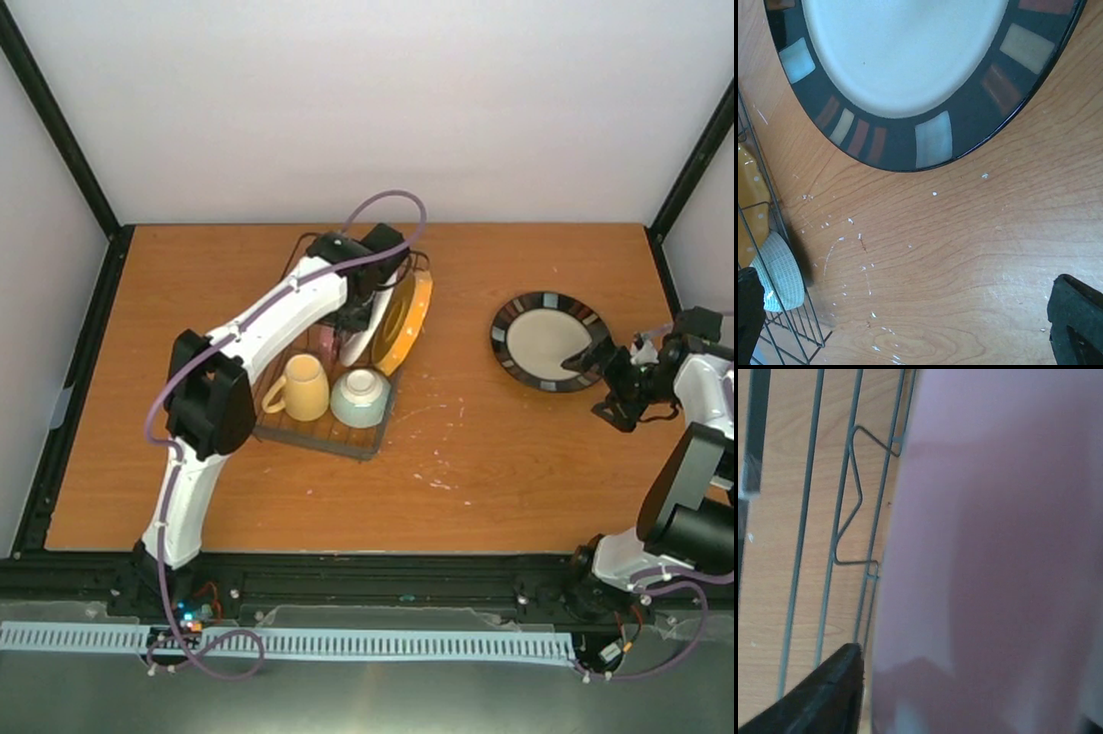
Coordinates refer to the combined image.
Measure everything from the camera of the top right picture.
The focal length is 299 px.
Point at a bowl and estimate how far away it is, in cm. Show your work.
Position in the image: (781, 273)
Opposite edges: (765, 241), (789, 310)
Size in pixels = √((789 − 765)² + (310 − 241)²) = 73 px
Physical size ≈ 9.3 cm
Distance = focal length × physical size ÷ size in pixels = 299 × 9.3 ÷ 73 = 38.1 cm
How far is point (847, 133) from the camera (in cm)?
21.5
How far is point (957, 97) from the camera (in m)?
0.15
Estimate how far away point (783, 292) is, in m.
0.36
